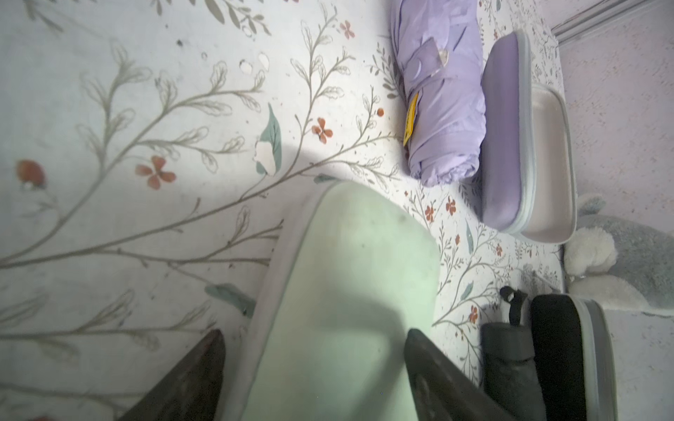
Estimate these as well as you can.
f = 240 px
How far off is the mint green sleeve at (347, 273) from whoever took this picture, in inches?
3.3
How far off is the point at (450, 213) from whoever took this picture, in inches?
8.1
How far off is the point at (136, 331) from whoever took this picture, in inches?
3.2
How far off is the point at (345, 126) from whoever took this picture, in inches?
5.6
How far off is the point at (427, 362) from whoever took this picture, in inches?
2.9
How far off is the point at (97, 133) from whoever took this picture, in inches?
3.2
